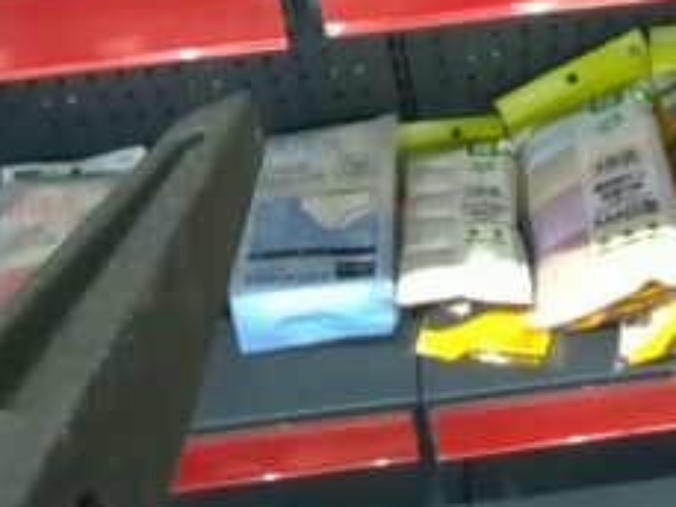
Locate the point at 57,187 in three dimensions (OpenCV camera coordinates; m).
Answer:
(-0.214, -0.055, 0.825)

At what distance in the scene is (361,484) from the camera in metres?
1.048

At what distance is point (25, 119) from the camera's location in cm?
87.7

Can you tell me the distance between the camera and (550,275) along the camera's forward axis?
2.236ft

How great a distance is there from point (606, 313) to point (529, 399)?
8.1 centimetres

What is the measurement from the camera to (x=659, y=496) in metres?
0.977

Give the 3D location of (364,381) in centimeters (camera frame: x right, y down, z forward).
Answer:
(2.2, 9.2, 71.9)

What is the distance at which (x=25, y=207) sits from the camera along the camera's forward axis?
814 millimetres

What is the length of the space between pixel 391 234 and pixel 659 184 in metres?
0.201

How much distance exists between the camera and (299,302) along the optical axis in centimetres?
71.9

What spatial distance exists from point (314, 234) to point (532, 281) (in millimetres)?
165

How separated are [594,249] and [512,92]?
0.553ft

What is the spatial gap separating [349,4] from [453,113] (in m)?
0.436

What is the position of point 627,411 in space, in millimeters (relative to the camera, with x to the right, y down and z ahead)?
(204, 113, 672)

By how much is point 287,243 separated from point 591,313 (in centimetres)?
22.9

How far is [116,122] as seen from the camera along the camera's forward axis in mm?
867

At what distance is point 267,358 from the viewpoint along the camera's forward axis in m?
0.745

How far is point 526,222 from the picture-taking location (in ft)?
2.402
